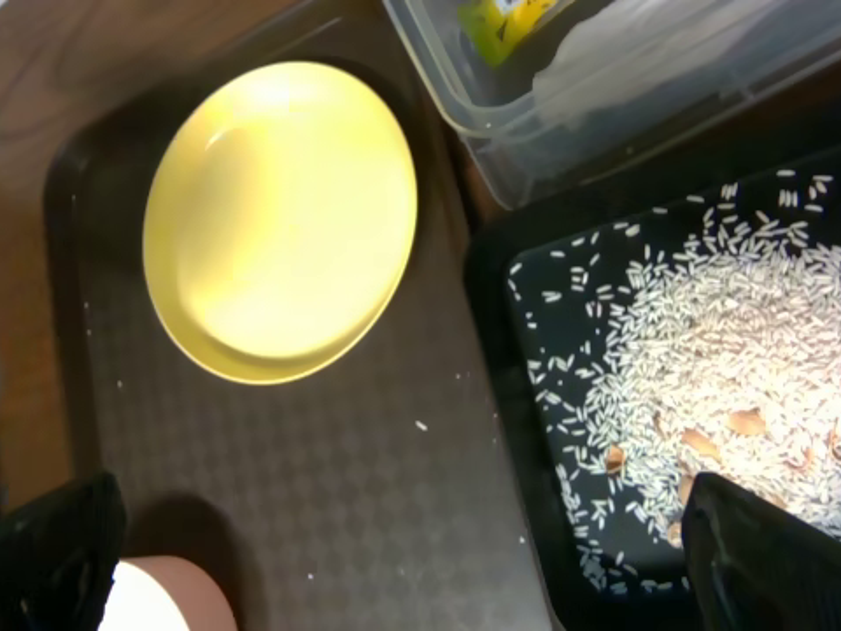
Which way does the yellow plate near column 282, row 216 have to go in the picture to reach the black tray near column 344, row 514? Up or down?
down

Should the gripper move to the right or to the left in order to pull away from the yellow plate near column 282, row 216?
right

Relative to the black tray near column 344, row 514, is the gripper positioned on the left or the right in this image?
right

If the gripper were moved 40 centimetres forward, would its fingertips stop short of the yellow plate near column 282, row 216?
no

